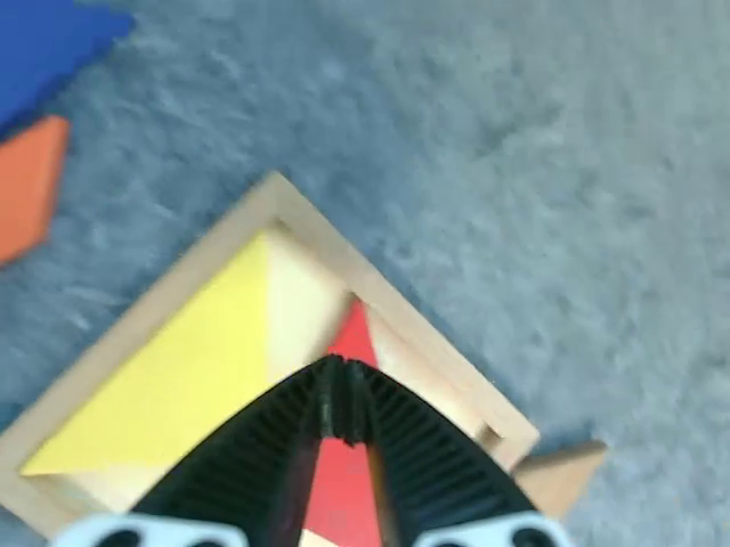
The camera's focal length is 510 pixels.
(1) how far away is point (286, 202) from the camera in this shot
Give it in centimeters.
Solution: 15.0
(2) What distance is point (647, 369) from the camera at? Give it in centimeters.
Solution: 18.0
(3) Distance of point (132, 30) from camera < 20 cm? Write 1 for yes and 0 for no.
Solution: 1
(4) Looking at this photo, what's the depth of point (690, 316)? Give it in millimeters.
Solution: 182
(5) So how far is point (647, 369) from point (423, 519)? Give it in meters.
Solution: 0.133
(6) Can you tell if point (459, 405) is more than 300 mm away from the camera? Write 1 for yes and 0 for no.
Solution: 0
